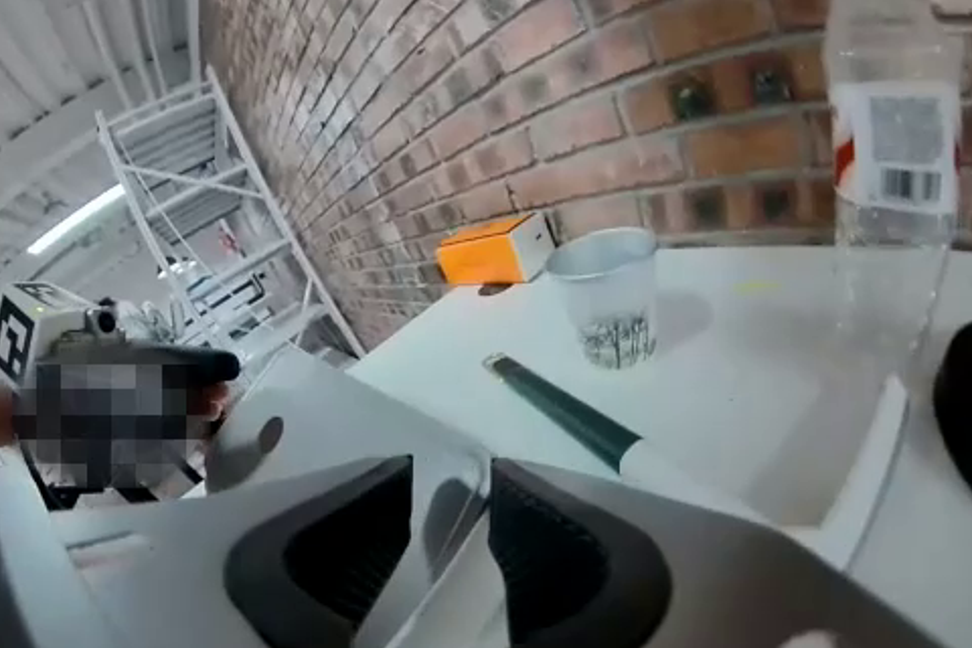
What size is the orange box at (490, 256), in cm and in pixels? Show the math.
Actual size ≈ 18.0 cm
Edges: (442, 269), (554, 241)
Apparent size = sqrt((554 - 442)^2 + (269 - 241)^2) = 115 px
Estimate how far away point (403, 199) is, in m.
0.65
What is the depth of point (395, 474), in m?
0.09
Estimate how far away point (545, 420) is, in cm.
19.6
